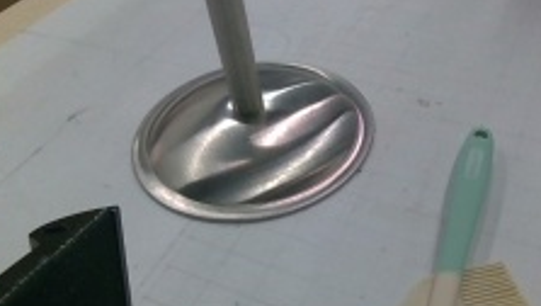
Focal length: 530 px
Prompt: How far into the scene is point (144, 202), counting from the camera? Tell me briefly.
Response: The camera is 30.0 cm from point (144, 202).

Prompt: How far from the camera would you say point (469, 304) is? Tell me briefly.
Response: Looks like 21.6 cm.

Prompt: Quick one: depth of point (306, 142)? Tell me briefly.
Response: Somewhere near 31.1 cm.

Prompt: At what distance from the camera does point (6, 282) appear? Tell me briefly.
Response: About 7.1 cm.

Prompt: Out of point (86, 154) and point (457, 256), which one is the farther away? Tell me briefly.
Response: I'd go with point (86, 154).

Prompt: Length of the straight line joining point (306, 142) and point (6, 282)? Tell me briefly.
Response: About 24.8 cm.

